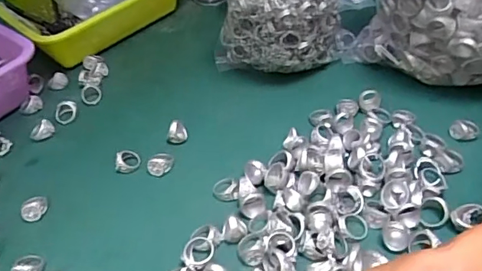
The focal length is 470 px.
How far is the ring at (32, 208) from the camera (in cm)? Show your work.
Opposite edges: (20, 209), (47, 209)
Real size ~ 2.9 cm
Size in the image = 47 - 20 = 27 px
Depth = focal length * real size / size in the image = 470 * 2.9 / 27 = 50.5 cm
